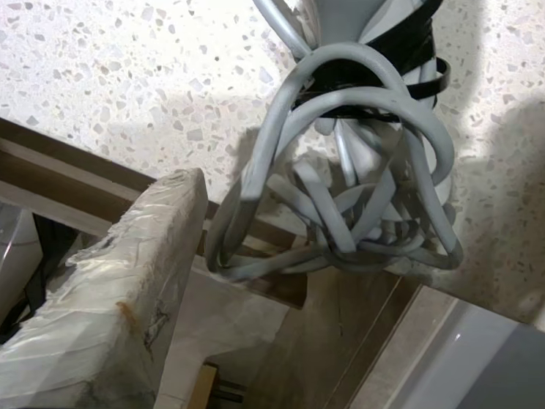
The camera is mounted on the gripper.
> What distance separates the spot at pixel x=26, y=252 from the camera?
985 mm
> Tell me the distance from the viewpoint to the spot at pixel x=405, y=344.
496 mm
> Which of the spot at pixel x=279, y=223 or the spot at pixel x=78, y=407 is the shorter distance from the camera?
The spot at pixel x=78, y=407
